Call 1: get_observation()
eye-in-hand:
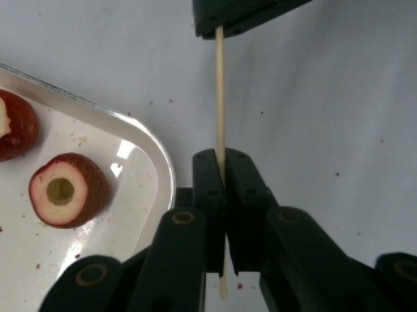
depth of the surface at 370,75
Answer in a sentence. The range from the camera to the surface at 370,75 is 14.6 centimetres.
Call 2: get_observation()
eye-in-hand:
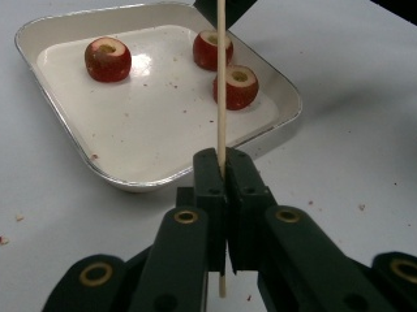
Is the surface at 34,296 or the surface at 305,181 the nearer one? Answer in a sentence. Comparing how far the surface at 34,296 and the surface at 305,181 are from the camera, the nearer is the surface at 34,296.
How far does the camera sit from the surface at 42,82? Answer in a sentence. The distance between the camera and the surface at 42,82 comes out to 14.7 centimetres.
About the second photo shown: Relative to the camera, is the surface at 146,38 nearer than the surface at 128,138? no
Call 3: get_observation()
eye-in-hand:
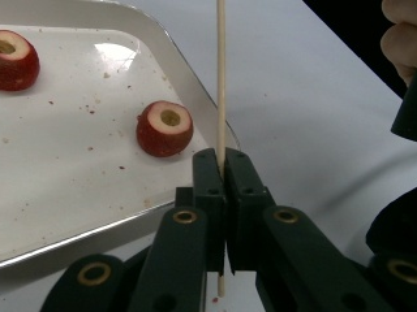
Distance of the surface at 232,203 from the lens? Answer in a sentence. Along the camera's viewing axis, the surface at 232,203 is 7.9 centimetres out.
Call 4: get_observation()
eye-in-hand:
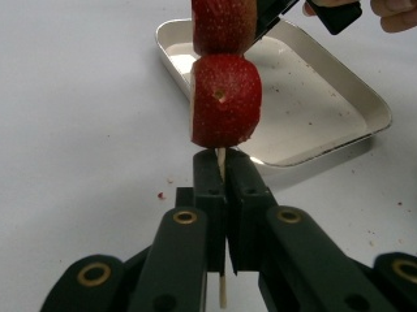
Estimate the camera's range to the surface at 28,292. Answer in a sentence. Seen from the camera, the surface at 28,292 lies at a depth of 10.5 centimetres.
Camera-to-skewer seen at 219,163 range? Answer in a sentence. The skewer seen at 219,163 has a depth from the camera of 9.2 centimetres.
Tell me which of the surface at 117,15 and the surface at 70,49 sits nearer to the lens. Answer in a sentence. Looking at the surface at 117,15 and the surface at 70,49, what sits nearer the lens is the surface at 70,49.
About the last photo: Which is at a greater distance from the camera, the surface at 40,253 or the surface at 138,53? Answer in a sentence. Ranking the surface at 40,253 and the surface at 138,53 by depth, the farther comes out as the surface at 138,53.
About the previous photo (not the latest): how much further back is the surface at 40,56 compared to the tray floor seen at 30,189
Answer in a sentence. Depth-wise, the surface at 40,56 exceeds the tray floor seen at 30,189 by 4.1 centimetres.
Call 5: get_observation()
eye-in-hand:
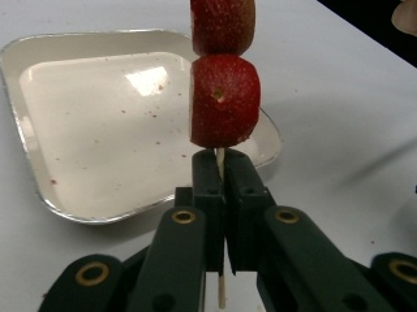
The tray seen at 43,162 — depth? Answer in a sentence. The distance between the lens and the tray seen at 43,162 is 14.6 centimetres.
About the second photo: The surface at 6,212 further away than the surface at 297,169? no
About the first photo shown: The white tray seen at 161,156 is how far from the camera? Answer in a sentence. The image puts the white tray seen at 161,156 at a depth of 12.0 centimetres.
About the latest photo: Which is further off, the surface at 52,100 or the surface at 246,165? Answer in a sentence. Of the surface at 52,100 and the surface at 246,165, the one farther from the camera is the surface at 52,100.
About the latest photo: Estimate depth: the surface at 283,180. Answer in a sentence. The distance between the lens and the surface at 283,180 is 19.4 centimetres.
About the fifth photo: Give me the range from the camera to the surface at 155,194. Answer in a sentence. The camera sees the surface at 155,194 at a depth of 15.5 centimetres.
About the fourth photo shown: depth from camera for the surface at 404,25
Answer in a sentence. The camera sees the surface at 404,25 at a depth of 18.5 centimetres.
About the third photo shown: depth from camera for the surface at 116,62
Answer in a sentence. The surface at 116,62 appears at a camera distance of 18.2 centimetres.
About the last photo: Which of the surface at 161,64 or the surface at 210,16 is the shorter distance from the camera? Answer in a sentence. Looking at the surface at 161,64 and the surface at 210,16, the camera sits closer to the surface at 210,16.
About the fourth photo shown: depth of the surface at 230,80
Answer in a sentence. From the lens, the surface at 230,80 is about 7.8 centimetres away.
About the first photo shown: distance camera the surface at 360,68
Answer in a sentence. The distance between the lens and the surface at 360,68 is 14.6 centimetres.
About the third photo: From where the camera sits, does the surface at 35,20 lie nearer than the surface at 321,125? yes
